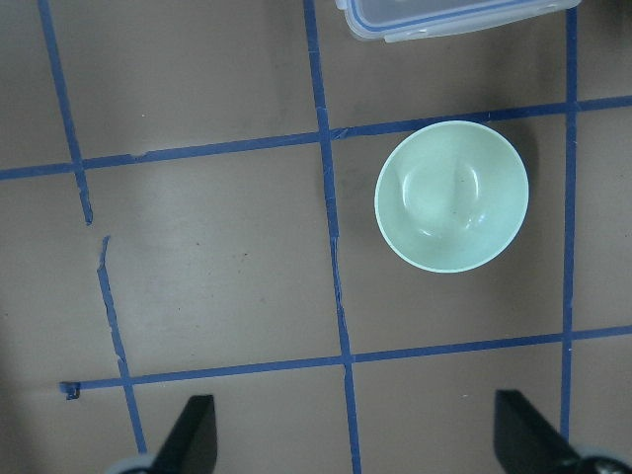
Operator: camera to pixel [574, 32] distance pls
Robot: Close to 42.2 centimetres.
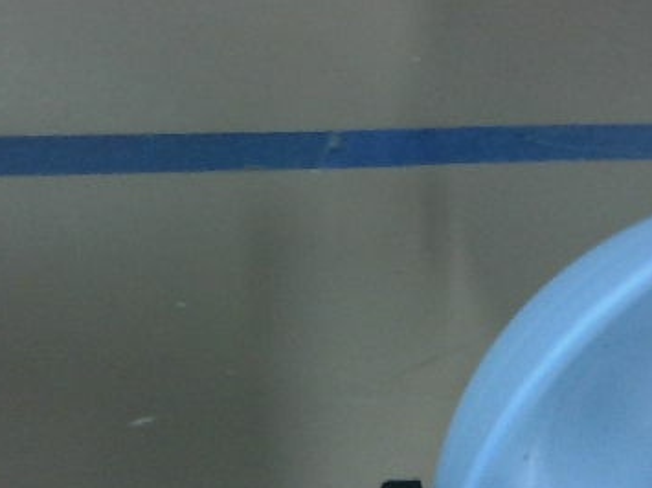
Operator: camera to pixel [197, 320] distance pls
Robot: Close to 23.2 centimetres.
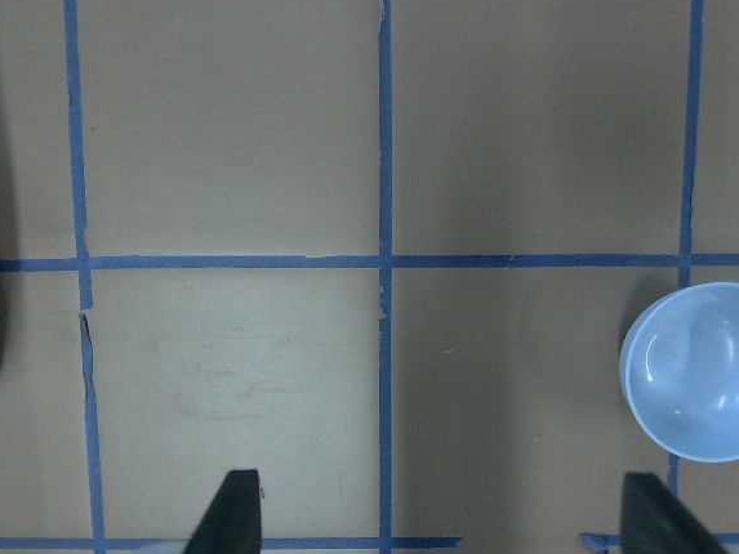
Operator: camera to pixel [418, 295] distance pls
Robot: Close to 48.4 centimetres.
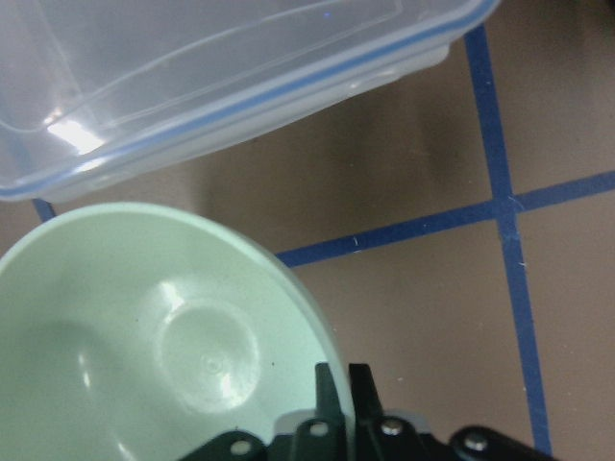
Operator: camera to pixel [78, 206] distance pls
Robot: Close to 24.5 centimetres.
